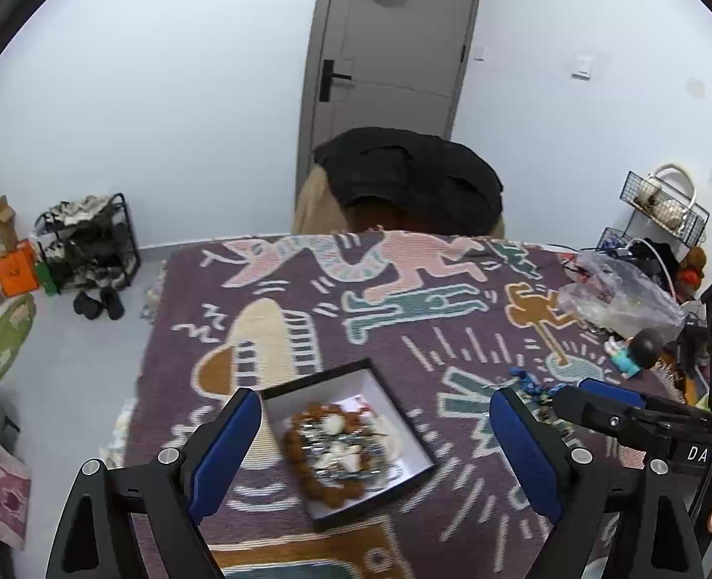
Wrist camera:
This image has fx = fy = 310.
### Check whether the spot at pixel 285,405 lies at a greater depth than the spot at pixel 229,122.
no

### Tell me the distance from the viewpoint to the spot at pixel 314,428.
24.6 centimeters

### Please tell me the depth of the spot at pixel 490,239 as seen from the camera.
63.3 centimeters

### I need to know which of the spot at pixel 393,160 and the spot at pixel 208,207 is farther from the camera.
the spot at pixel 208,207

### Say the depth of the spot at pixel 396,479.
23.3 centimeters

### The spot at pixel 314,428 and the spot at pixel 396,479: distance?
8.5 centimeters

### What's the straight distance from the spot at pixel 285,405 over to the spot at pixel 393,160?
58.6 centimeters

